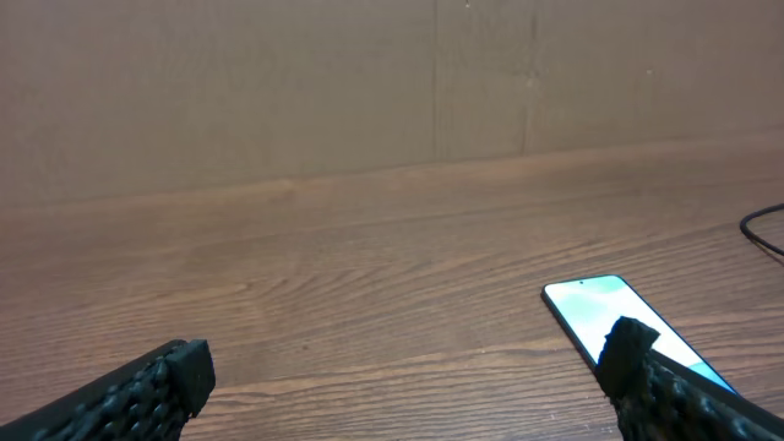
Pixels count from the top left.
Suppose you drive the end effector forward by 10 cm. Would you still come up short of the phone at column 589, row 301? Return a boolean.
true
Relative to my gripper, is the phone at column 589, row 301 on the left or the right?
right
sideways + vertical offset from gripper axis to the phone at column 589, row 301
16.7 cm right, then 13.7 cm down
